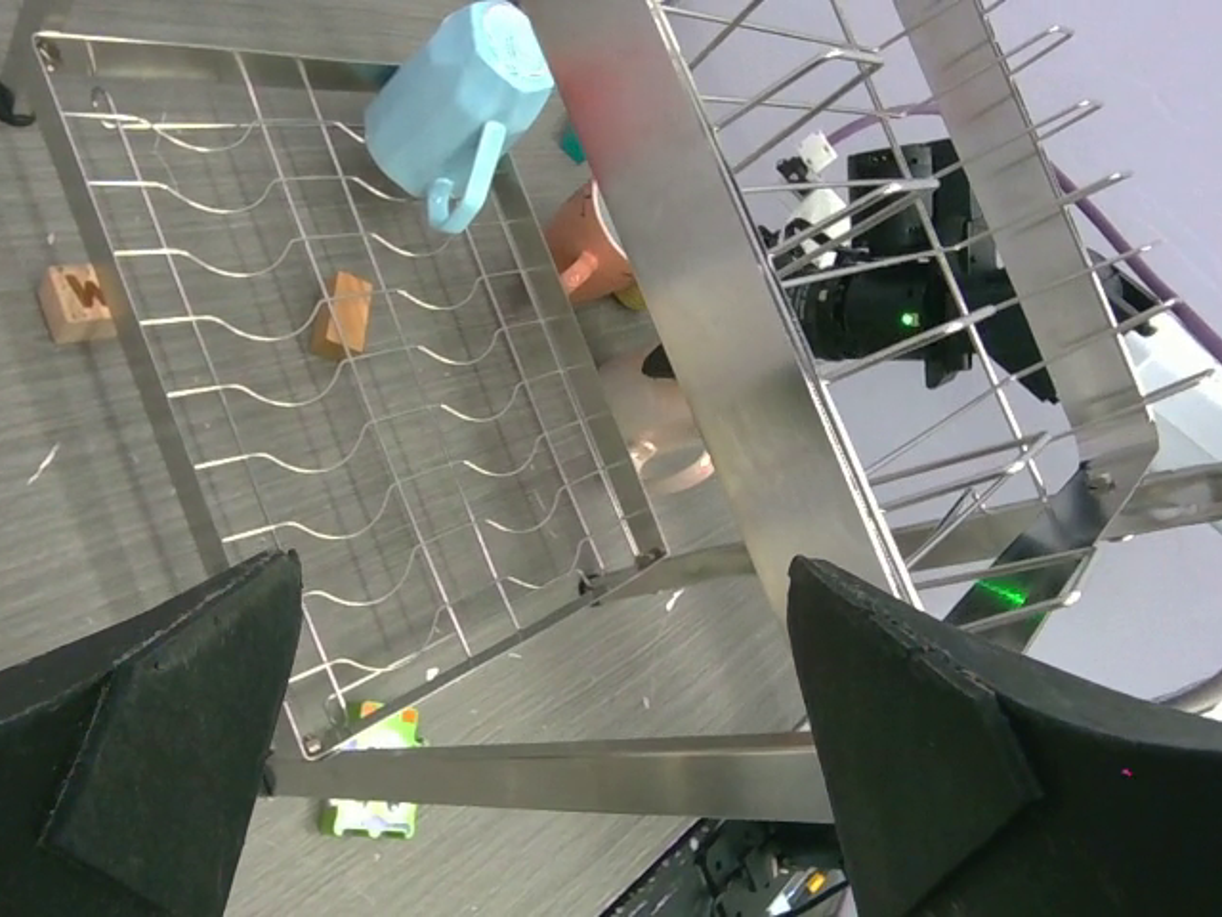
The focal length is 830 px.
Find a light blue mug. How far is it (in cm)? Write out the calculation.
Location: (457, 106)
Opposite edges: (407, 63), (510, 145)
Apparent size = √((510 − 407)² + (145 − 63)²) = 132 px
True size ≈ 7.9 cm
Depth = focal length × true size ÷ apparent size = 830 × 7.9 ÷ 132 = 49.7 cm
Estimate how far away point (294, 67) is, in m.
0.53
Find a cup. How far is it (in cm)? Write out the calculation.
Location: (581, 237)
Opposite edges: (565, 202), (605, 295)
Apparent size = √((605 − 565)² + (295 − 202)²) = 101 px
True size ≈ 7.4 cm
Depth = focal length × true size ÷ apparent size = 830 × 7.4 ÷ 101 = 60.8 cm
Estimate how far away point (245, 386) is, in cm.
48.0
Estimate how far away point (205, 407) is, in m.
0.46
